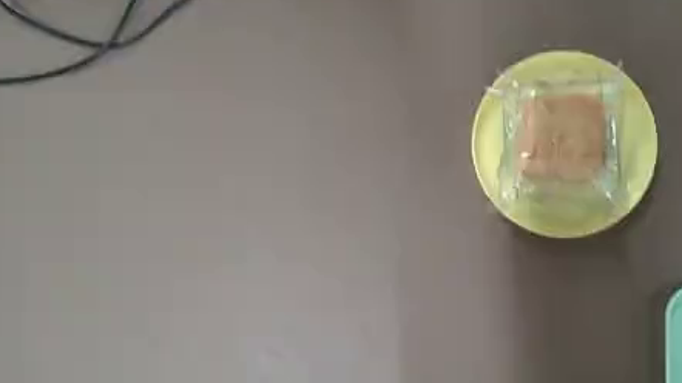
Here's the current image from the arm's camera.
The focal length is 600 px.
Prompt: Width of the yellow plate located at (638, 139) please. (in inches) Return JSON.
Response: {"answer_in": 7.3}

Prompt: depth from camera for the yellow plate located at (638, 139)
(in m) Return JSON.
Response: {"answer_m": 0.605}

